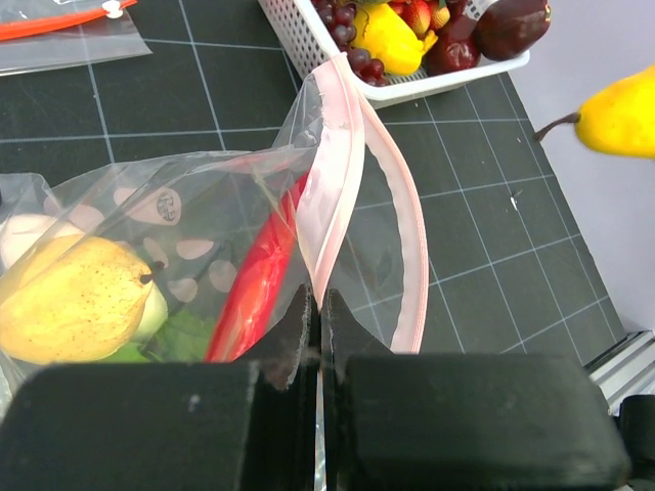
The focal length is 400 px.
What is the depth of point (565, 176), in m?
0.687
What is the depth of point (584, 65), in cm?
65.2
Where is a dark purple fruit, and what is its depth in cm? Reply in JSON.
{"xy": [513, 25], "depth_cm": 49.6}
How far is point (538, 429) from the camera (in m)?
0.030
